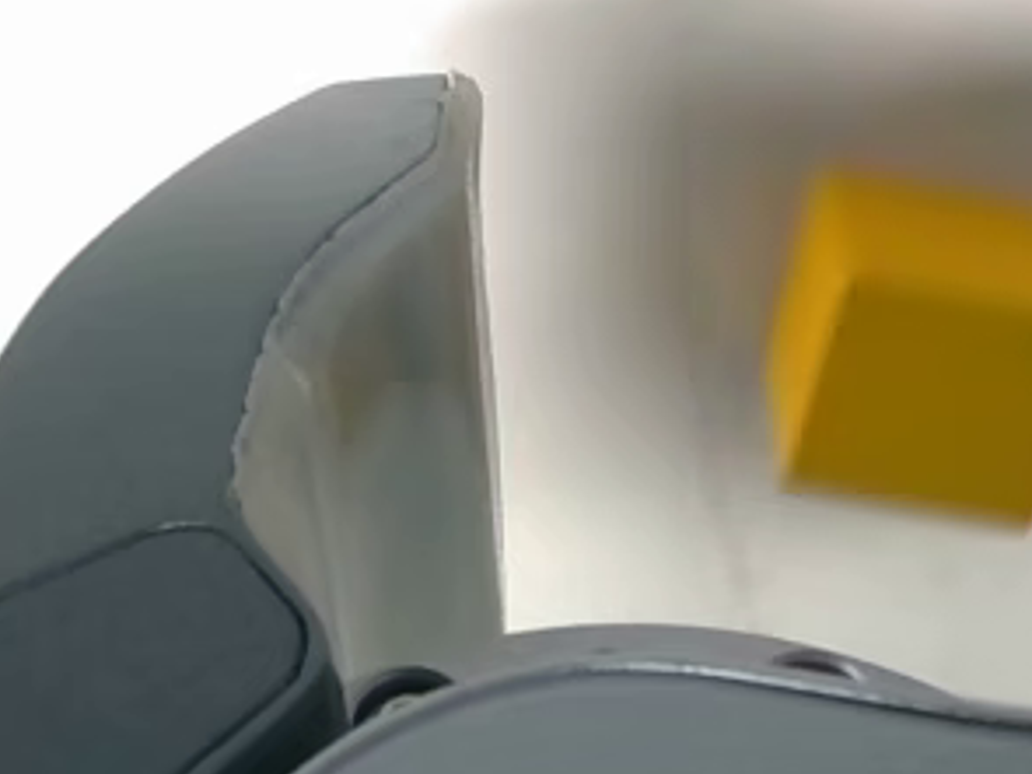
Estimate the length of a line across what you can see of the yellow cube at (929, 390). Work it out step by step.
True size ≈ 5.5 cm
Edge pixels: (907, 504), (969, 191)
Apparent size = √((969 − 907)² + (504 − 191)²) = 319 px
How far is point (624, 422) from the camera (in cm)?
26.1
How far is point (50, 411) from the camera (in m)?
0.083
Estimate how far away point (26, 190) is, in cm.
25.6
